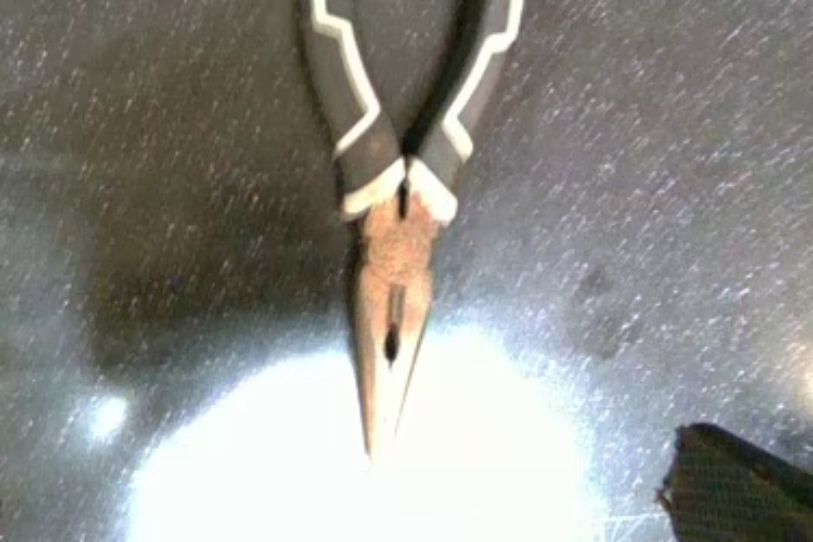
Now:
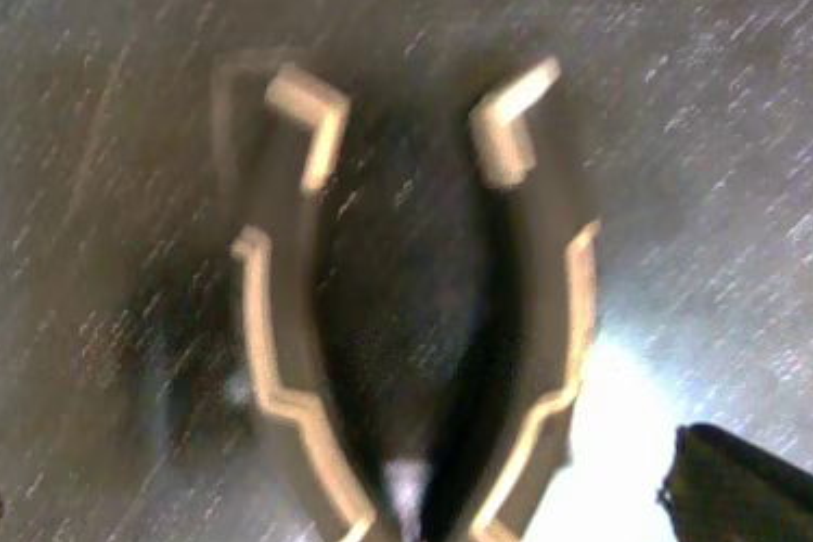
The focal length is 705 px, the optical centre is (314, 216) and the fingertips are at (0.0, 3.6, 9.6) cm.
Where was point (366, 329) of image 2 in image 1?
[375, 13]
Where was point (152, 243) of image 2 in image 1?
out of view
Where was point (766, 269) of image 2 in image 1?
[626, 4]
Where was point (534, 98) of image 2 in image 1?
out of view
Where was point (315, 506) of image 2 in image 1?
[344, 97]
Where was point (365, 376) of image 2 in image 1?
[374, 43]
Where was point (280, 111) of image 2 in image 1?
out of view
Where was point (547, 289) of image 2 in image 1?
out of view
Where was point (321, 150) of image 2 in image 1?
out of view
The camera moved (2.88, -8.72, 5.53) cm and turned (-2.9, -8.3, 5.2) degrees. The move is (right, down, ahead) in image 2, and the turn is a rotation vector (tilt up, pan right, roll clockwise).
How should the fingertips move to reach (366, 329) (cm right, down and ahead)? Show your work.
Same point in image 1: (375, 13)
Lens distortion: small
Without the rotation = (375, 13) rotated by (2.9, 8.3, -5.2) degrees = (460, -41)
Parallax in y = -41 - 329 = -370 px
Pixels from centre = -41 - 216 = -257 px
Depth = (focal length · move down - pixels from centre · move ahead) / parallax = (705 · (-8.72) - (-257) · 5.53) / (-370) = (-6147.6 - (-1421.21)) / (-370) = -4726.39 / (-370) = 12.8 cm
Right of the camera = (x - centre x) · depth / focal length = (366 - 314) · 12.8 / 705 = 0.9 cm
Down from the camera = (y - centre y) · depth / focal length = (329 - 216) · 12.8 / 705 = 2.1 cm
From the fingertips = (right, down, depth) - fingertips = (0.9, 2.1, 12.8) - (0.0, 3.6, 9.6) = (0.9, -1.5, 3.2) cm
Between the fingers? no
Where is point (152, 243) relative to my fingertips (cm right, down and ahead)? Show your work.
Same point in image 1: out of view, so can't triangulate
Depth ≈ 12.4 cm
Right of the camera = (x - centre x) · depth / focal length = (152 - 314) · 12.4 / 705 = -2.8 cm
Down from the camera = (y - centre y) · depth / focal length = (243 - 216) · 12.4 / 705 = 0.5 cm
From the fingertips = (right, down, depth) - fingertips = (-2.8, 0.5, 12.4) - (0.0, 3.6, 9.6) = (-2.8, -3.1, 2.8) cm
Between the fingers? no
